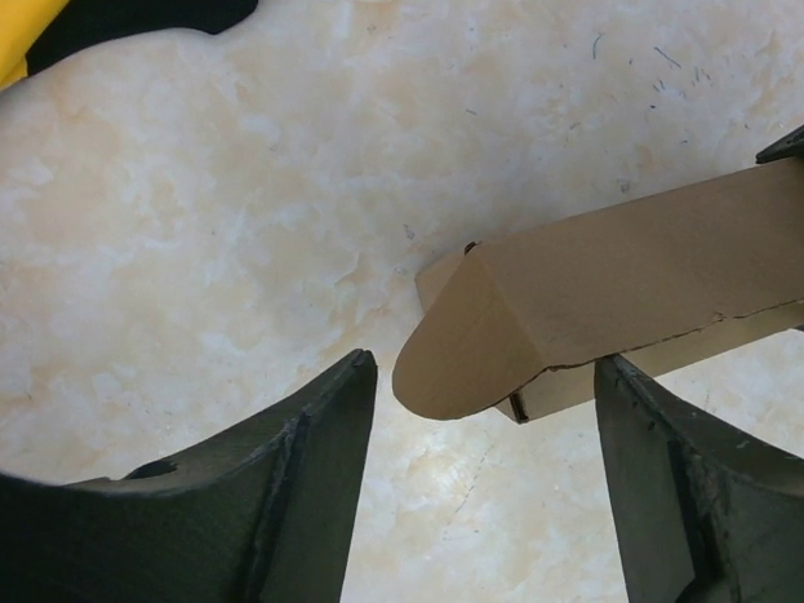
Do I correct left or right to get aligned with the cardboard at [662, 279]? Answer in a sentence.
Aligning the TCP with the cardboard requires a shift to the right.

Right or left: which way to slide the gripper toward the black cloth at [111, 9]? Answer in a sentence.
The black cloth lies to the gripper's left.

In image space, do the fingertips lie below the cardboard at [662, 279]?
Yes.

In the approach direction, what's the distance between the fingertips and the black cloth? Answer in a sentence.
The forward offset of the black cloth from the gripper's fingertips along the gripper's pointing direction is 25 centimetres.

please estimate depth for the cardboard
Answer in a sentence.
The range from the camera to the cardboard is 17 centimetres.

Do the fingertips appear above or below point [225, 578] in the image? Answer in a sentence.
In the image, the fingertips are above point [225, 578].

